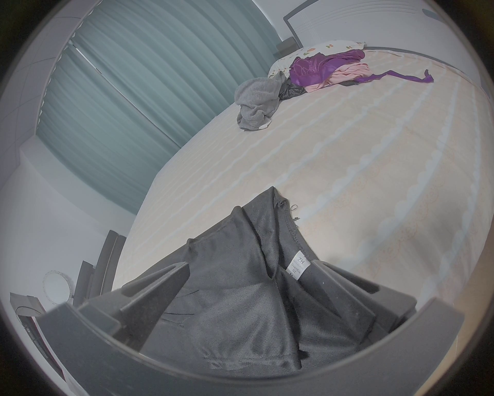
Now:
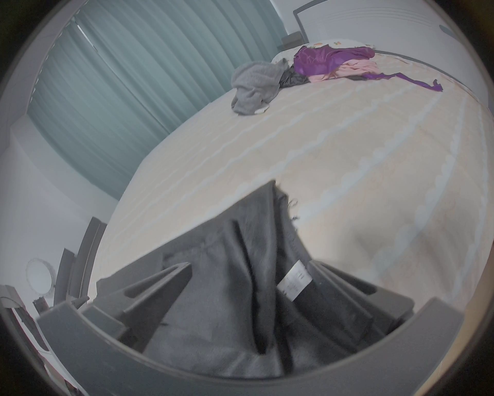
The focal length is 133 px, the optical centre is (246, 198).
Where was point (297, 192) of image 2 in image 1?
[297, 198]
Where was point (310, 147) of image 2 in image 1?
[308, 159]
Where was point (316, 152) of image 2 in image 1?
[312, 163]
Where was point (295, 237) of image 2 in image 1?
[297, 232]
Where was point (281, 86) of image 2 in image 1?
[280, 98]
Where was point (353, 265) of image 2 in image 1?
[342, 252]
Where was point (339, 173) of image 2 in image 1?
[331, 180]
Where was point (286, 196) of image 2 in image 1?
[288, 200]
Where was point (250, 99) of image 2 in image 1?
[254, 117]
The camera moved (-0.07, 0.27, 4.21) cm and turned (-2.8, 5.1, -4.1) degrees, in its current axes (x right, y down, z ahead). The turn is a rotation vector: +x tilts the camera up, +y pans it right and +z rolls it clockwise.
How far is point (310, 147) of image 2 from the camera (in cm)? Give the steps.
In image 1: (308, 159)
Lens distortion: too large to triangulate
Depth ≈ 16.6 cm
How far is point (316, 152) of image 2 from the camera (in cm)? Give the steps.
In image 1: (312, 163)
Lens distortion: too large to triangulate
Depth ≈ 15.7 cm
